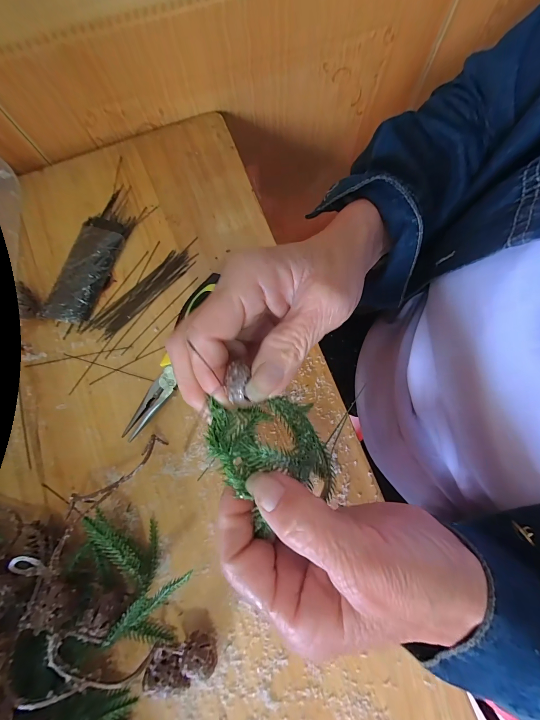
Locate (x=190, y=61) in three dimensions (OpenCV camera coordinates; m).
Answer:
(-0.074, -0.281, 0.277)

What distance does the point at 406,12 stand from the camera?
29.1cm

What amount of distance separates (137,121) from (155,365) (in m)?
0.260

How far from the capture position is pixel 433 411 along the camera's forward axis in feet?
0.936

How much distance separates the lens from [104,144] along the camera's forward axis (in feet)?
1.045

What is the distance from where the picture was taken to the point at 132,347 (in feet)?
0.898

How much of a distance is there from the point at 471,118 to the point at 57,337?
39.1 cm

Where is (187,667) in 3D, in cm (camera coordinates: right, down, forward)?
(-5.6, 20.9, 20.0)

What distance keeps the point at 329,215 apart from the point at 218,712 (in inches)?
25.88

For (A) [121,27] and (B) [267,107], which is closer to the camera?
(A) [121,27]

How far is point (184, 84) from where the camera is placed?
11.51 inches

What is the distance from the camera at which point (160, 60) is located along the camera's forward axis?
0.268m

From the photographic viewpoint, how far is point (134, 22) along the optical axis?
0.238 metres

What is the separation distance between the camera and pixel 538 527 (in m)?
0.168

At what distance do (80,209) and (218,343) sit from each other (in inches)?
10.63

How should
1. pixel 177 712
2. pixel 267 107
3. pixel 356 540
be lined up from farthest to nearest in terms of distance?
pixel 267 107 > pixel 177 712 > pixel 356 540

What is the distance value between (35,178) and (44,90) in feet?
0.292

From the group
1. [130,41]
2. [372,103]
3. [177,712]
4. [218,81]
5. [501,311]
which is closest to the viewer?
[501,311]

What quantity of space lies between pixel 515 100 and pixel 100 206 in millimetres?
352

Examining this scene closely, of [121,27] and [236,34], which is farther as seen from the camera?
[236,34]

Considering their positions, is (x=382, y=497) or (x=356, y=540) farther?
(x=382, y=497)

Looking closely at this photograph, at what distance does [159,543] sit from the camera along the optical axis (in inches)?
9.45

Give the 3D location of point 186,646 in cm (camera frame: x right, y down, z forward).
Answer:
(-5.8, 20.1, 20.6)
